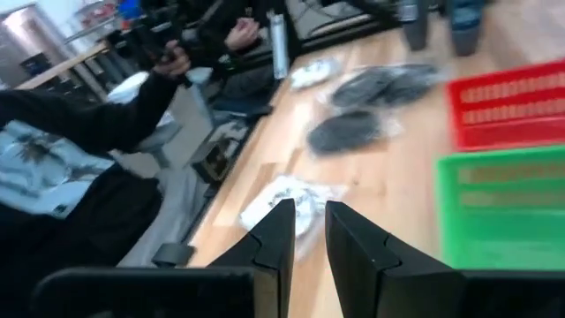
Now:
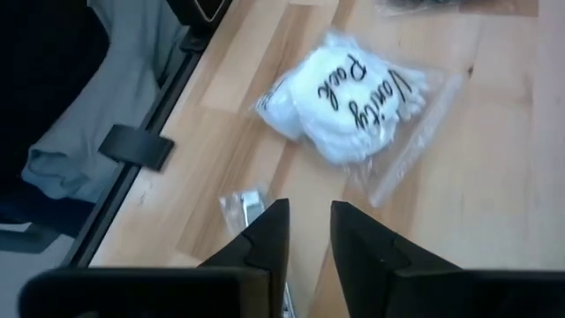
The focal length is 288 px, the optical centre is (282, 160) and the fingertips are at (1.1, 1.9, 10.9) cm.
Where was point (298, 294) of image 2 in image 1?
out of view
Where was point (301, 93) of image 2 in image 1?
[259, 207]
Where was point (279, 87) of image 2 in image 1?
[250, 206]
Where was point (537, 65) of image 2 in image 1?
[387, 175]
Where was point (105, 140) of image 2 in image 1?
[156, 254]
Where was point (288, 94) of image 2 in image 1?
[253, 209]
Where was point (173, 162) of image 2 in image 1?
[194, 259]
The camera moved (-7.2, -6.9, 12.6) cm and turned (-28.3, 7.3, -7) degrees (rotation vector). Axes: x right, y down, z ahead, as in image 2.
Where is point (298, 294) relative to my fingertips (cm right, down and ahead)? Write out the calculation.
In image 1: out of view, so can't triangulate
Depth ≈ 15.0 cm
Right of the camera = (x - centre x) * depth / focal length = (298 - 282) * 15.0 / 288 = 0.8 cm
Down from the camera = (y - centre y) * depth / focal length = (294 - 160) * 15.0 / 288 = 7.0 cm
Offset = (right, down, depth) - fingertips = (0.8, 7.0, 15.0) - (1.1, 1.9, 10.9) = (-0.3, 5.1, 4.1) cm
Would closing now pinch that exact spot? no
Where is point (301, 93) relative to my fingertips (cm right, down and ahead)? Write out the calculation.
In image 1: (259, 207)
Lens distortion: small
With the camera's turn undone = (259, 207) rotated by (28.3, -7.3, 7) degrees = (222, 54)
Parallax in x = 222 - 301 = -79 px
Pixels from centre = 222 - 282 = -60 px
Depth = (focal length * move right - pixels from centre * move ahead) / parallax = (288 * (-7.2) - (-60) * 12.6) / (-79) = (-2073.6 - (-756)) / (-79) = -1317.6 / (-79) = 16.7 cm
Right of the camera = (x - centre x) * depth / focal length = (301 - 282) * 16.7 / 288 = 1.1 cm
Down from the camera = (y - centre y) * depth / focal length = (93 - 160) * 16.7 / 288 = -3.9 cm
Offset = (right, down, depth) - fingertips = (1.1, -3.9, 16.7) - (1.1, 1.9, 10.9) = (0.0, -5.8, 5.8) cm
Would closing now pinch that exact spot? no
